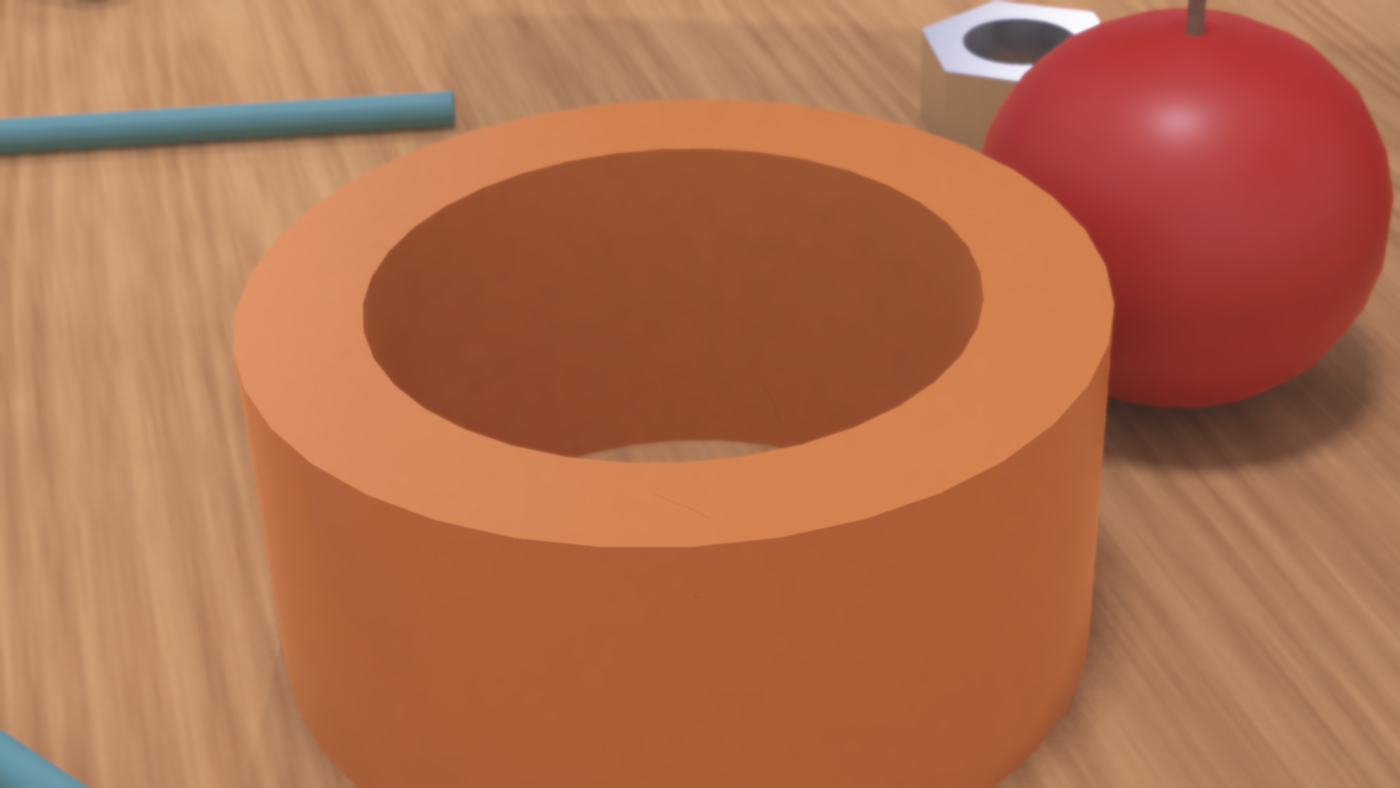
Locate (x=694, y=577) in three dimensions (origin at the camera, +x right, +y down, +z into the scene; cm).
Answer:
(-0.1, 1.9, 24.1)

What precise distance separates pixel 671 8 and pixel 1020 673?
238 millimetres

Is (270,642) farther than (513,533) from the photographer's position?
Yes

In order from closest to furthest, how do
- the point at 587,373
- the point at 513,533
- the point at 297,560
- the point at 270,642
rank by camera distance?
the point at 513,533 → the point at 297,560 → the point at 270,642 → the point at 587,373

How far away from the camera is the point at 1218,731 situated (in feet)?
0.933

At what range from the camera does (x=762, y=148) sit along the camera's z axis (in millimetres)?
315

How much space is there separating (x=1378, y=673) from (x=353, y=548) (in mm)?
131

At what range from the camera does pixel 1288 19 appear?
1.517 ft

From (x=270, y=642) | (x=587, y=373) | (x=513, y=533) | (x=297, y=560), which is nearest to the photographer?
(x=513, y=533)

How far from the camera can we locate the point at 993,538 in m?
0.255

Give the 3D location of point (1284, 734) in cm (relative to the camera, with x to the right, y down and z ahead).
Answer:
(7.2, 4.2, 28.4)

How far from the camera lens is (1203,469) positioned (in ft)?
1.088

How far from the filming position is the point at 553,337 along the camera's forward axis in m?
0.327

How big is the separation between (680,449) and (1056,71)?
0.252 feet

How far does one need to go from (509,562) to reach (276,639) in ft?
0.240

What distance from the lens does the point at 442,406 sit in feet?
1.038

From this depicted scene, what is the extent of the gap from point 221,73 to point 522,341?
0.160 meters

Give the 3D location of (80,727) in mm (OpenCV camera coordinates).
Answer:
(-78, 42, 292)

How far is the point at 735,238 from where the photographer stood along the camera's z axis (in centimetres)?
32.3

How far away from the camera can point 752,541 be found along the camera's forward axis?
24.0 cm

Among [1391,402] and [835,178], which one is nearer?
[835,178]

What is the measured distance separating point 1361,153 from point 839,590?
119 millimetres

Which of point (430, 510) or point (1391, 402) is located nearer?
point (430, 510)
